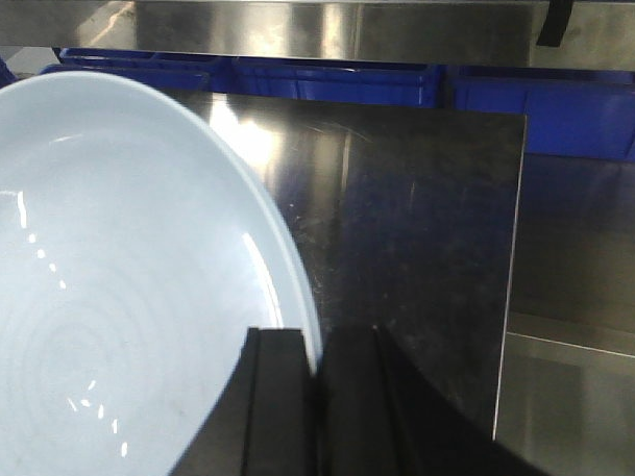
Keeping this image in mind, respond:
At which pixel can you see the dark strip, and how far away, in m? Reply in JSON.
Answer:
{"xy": [558, 18], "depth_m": 0.386}

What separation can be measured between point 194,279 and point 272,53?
39.1cm

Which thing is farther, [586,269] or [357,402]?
[586,269]

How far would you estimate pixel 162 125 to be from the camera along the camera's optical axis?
147 mm

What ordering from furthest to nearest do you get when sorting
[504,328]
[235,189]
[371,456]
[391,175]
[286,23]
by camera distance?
[286,23], [391,175], [504,328], [235,189], [371,456]

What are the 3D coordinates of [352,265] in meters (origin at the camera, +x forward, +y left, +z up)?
(0.373, -0.026, -0.020)

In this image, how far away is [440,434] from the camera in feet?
0.247

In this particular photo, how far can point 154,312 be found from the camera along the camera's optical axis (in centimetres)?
15.6

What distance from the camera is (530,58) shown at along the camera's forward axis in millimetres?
424

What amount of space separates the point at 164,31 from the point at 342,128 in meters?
0.211

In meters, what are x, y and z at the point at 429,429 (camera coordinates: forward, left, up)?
(0.077, -0.016, -0.028)

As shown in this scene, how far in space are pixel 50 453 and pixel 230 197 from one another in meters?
0.093

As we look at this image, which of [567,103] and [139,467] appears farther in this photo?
[567,103]

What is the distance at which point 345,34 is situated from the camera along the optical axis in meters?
0.461

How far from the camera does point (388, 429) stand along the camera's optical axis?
0.083 metres

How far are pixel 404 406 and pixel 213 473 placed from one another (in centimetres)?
3.1

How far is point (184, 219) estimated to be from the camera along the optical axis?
0.506ft

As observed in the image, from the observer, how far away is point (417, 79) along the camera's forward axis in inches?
36.13
